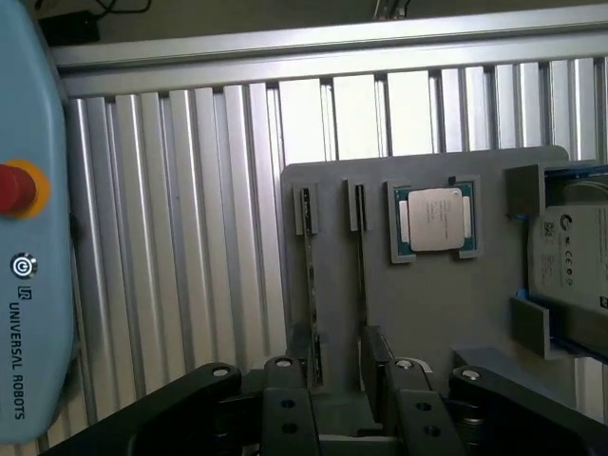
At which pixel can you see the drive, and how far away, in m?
[575, 261], 0.218 m

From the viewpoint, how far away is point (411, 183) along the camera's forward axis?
0.857 ft

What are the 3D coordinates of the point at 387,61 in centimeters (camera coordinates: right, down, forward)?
(6.2, -12.6, 27.3)

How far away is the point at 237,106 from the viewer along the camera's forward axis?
0.276m

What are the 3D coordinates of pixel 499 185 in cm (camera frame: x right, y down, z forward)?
(14.1, -3.4, 26.8)

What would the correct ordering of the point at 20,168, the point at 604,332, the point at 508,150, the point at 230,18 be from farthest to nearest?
the point at 230,18, the point at 508,150, the point at 20,168, the point at 604,332

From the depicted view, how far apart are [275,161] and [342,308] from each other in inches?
4.66

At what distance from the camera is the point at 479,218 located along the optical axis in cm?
25.7

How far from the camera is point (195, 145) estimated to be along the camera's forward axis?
27.9 centimetres

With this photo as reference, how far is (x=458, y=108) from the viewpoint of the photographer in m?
0.274

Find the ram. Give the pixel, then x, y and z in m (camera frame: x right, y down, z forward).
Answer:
(313, 284), at (0.007, 0.037, 0.268)

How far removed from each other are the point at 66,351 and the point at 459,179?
29.1 cm

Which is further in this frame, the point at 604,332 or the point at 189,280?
the point at 189,280

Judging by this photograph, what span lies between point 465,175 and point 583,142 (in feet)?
0.312

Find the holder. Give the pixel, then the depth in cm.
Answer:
(427, 313), 27.2 cm

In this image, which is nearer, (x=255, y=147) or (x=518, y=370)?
(x=518, y=370)

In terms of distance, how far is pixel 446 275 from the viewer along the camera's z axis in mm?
271

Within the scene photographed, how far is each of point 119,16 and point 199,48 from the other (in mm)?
1090

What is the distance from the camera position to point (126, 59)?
0.272 meters

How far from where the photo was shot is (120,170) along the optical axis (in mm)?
280
